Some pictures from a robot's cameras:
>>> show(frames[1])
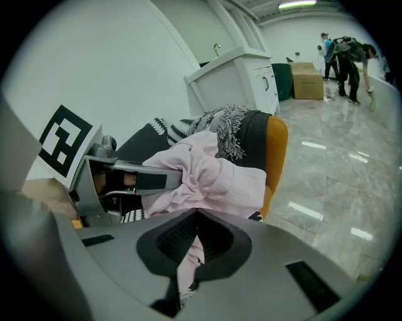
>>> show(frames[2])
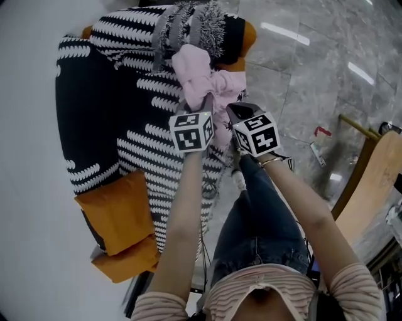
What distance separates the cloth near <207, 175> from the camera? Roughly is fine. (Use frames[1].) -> The camera sees the cloth near <207, 175> at a depth of 129 mm.
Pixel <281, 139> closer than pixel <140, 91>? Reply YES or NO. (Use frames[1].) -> YES
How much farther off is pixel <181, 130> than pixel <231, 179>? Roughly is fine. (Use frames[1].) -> The extra depth of pixel <181, 130> over pixel <231, 179> is 284 mm.
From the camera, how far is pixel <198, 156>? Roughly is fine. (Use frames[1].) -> Relative to the camera, pixel <198, 156> sits at a depth of 141 mm.
